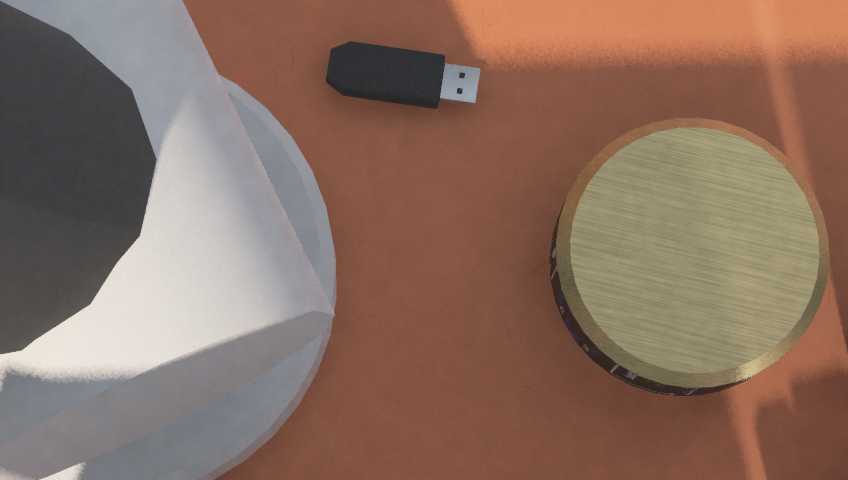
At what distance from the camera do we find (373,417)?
64.8 cm

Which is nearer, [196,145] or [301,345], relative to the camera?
[196,145]

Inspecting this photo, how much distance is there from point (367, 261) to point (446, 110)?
0.06m

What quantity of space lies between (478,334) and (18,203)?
10.92 inches

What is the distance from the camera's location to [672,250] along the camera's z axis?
623mm

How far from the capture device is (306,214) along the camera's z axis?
0.62 metres

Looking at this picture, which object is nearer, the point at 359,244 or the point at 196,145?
the point at 196,145

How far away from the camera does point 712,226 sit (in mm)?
624

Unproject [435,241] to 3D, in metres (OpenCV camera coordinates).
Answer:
(0.004, 0.000, 0.658)

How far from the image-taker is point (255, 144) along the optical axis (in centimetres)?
62.7

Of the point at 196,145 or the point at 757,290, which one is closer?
the point at 196,145

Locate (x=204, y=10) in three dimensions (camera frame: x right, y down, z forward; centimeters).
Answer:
(-7.3, -7.6, 67.0)

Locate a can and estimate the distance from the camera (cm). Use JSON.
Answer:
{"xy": [689, 257], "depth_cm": 62.2}

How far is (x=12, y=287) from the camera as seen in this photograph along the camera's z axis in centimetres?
41.4

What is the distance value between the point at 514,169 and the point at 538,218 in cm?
1.8

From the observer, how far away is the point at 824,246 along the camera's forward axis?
2.054 feet

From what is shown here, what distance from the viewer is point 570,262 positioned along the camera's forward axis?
2.040 feet

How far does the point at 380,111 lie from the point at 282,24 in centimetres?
4.4
